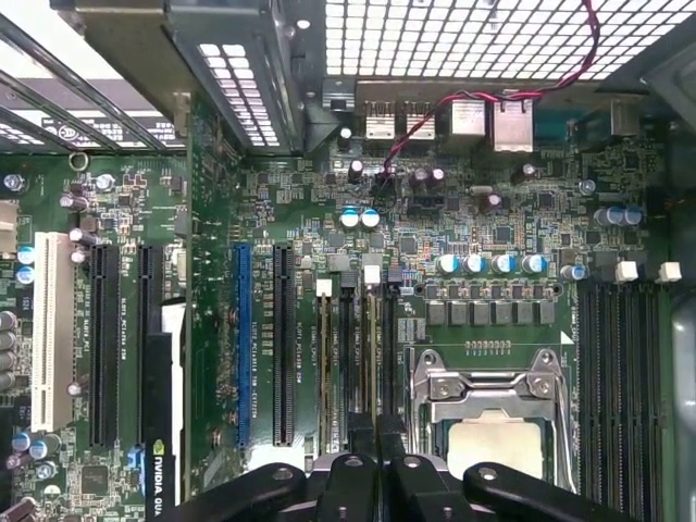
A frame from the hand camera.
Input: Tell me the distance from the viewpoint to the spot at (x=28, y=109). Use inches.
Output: 6.0
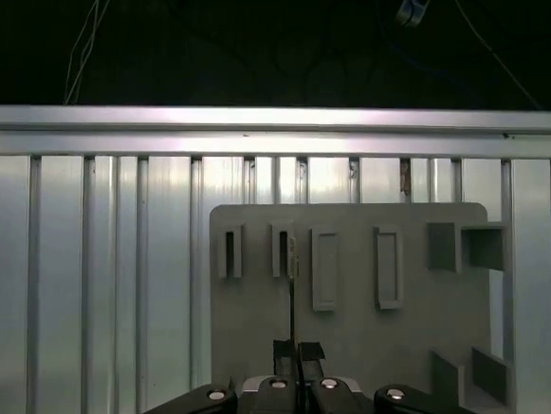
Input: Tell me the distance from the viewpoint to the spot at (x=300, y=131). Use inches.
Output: 11.3
